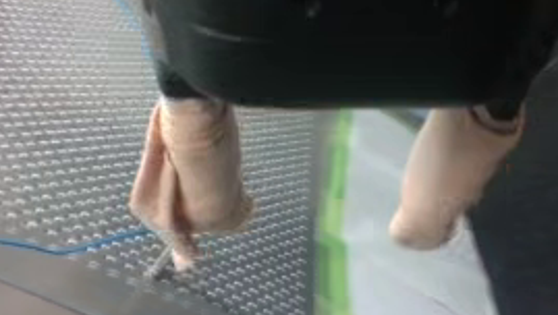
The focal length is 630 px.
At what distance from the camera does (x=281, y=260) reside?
2.509 ft

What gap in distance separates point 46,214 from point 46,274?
2.82 inches

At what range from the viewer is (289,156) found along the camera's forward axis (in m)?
0.93

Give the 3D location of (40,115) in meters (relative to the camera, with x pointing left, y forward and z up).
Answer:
(0.269, 0.718, 0.048)

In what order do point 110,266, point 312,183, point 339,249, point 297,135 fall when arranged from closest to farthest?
point 110,266
point 339,249
point 312,183
point 297,135

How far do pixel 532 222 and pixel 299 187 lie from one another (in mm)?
410

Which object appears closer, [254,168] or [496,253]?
[254,168]

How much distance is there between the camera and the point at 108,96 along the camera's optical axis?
806 mm

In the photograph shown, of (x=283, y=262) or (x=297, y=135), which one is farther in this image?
(x=297, y=135)

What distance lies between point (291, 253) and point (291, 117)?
0.30 metres

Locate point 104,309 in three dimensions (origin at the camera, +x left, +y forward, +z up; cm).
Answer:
(16.2, 58.8, -14.2)

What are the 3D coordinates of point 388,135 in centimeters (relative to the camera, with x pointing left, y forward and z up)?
(-20.4, 116.3, 4.0)

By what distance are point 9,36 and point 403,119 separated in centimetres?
75.0

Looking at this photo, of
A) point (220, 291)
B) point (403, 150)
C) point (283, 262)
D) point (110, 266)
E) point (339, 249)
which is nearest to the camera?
point (110, 266)

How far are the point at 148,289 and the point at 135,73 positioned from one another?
13.81 inches

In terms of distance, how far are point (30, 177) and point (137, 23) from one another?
1.259 feet

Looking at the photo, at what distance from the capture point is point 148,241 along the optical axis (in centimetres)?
67.4

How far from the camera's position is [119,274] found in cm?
62.4

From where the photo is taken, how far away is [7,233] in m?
0.59

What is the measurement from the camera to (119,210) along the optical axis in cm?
68.2

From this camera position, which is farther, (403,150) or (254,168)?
(403,150)

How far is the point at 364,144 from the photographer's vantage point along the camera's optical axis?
109.0 cm

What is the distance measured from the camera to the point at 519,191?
1.07 meters
